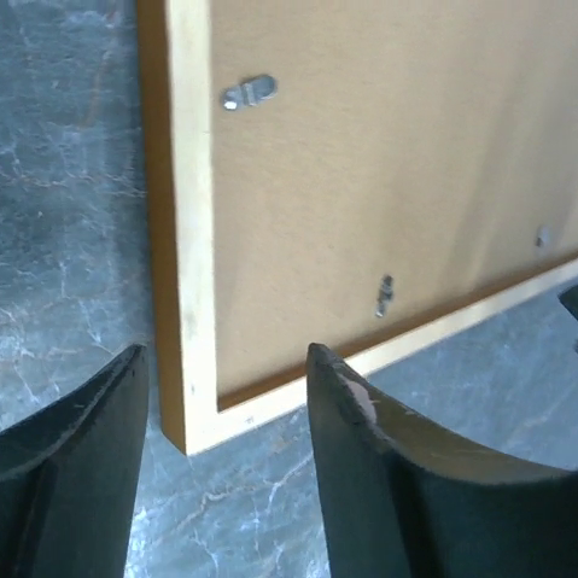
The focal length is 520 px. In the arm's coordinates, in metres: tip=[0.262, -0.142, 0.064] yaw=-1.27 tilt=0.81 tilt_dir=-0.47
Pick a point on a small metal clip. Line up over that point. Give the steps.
Small metal clip: pixel (257, 89)
Going straight down, the gripper lands at: (133, 300)
Gap right in the image ~ 0.049 m
Gap up in the image ~ 0.074 m
Image right, in the arm's axes = (cos(yaw), sin(yaw)) = (cos(-1.27), sin(-1.27)) = (0.296, -0.955)
Image up, in the arm's axes = (-sin(yaw), cos(yaw)) = (0.955, 0.296)
Move = gap right * image right + gap up * image up = 0.049 * (0.296, -0.955) + 0.074 * (0.955, 0.296) = (0.085, -0.025) m
Goal = tip + move = (0.262, -0.142) + (0.085, -0.025) = (0.347, -0.167) m
Distance to move = sqrt(0.085**2 + (-0.025)**2) = 0.089 m
Already lined up (within 0.02 m)? 0.089 >= 0.02, so no
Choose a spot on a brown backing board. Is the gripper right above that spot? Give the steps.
Brown backing board: pixel (447, 135)
Going straight down, the gripper lands at: (133, 300)
Gap right in the image ~ 0.172 m
Gap up in the image ~ 0.055 m
Image right, in the arm's axes = (cos(yaw), sin(yaw)) = (cos(-1.27), sin(-1.27)) = (0.296, -0.955)
Image up, in the arm's axes = (-sin(yaw), cos(yaw)) = (0.955, 0.296)
Move = gap right * image right + gap up * image up = 0.172 * (0.296, -0.955) + 0.055 * (0.955, 0.296) = (0.103, -0.148) m
Goal = tip + move = (0.262, -0.142) + (0.103, -0.148) = (0.365, -0.290) m
Distance to move = sqrt(0.103**2 + (-0.148)**2) = 0.180 m
Lined up (within 0.02 m)? 0.180 >= 0.02, so no
